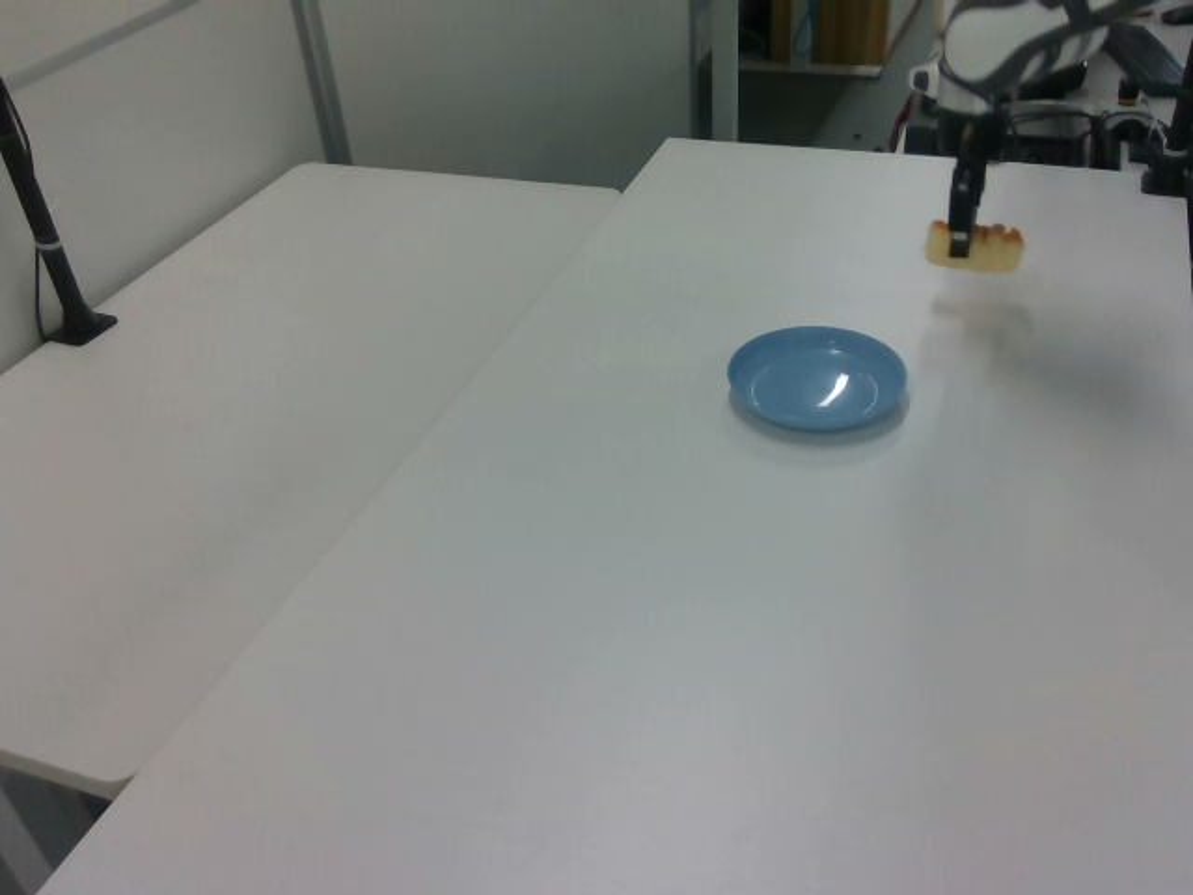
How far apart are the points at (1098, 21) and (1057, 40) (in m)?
0.04
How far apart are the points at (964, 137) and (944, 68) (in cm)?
7.9
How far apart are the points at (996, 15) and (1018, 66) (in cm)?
5.2
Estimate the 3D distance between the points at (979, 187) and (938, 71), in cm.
14.0
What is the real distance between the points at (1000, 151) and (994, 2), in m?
0.23
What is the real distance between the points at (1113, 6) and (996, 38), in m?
0.11
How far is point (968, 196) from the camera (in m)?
1.27
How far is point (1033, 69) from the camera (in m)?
1.11
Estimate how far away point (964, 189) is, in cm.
127.8
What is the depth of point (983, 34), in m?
1.09
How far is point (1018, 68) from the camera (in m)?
1.09
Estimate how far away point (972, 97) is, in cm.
123.8
